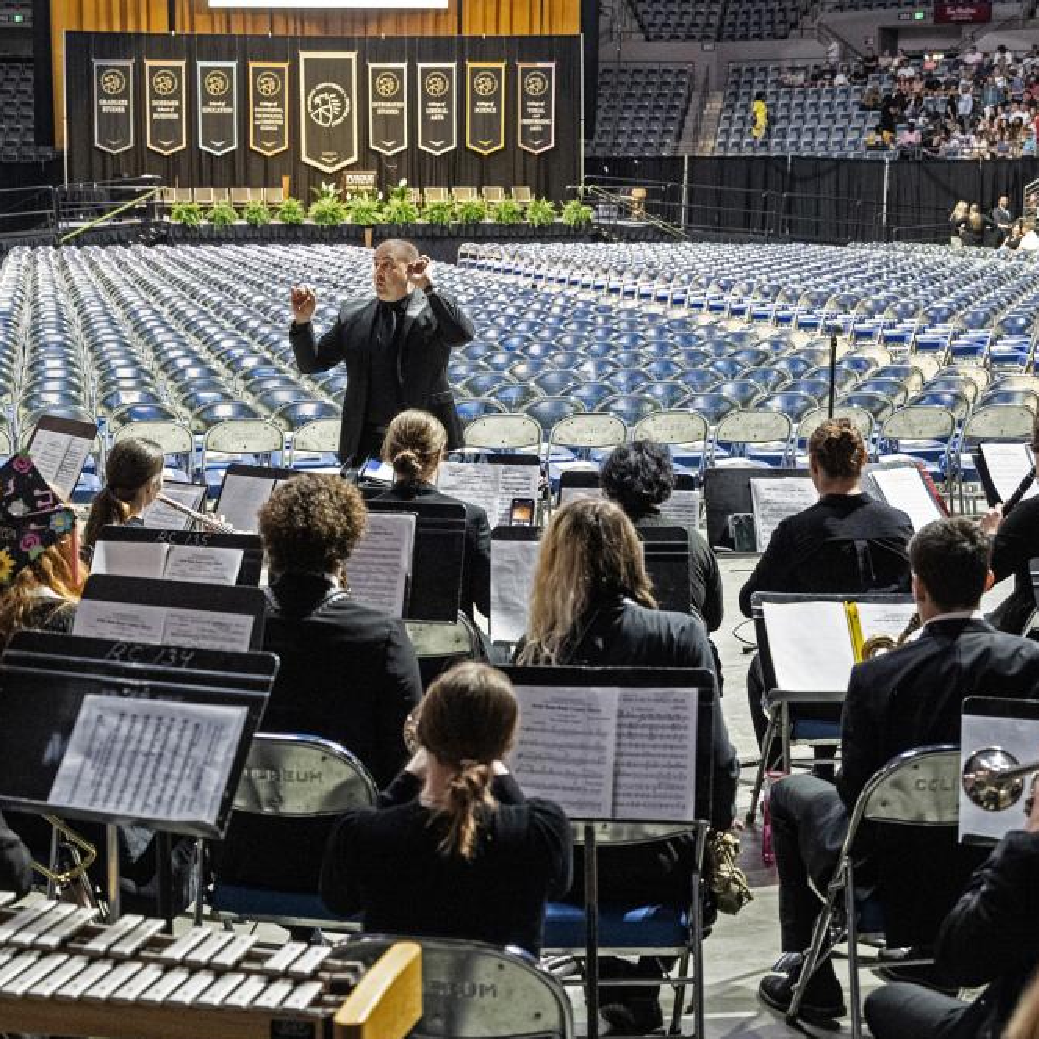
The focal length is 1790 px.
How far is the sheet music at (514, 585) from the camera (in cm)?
568.8
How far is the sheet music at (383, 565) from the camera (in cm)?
547.7
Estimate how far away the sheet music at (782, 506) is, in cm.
671.9
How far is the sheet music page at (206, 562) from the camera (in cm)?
516.4
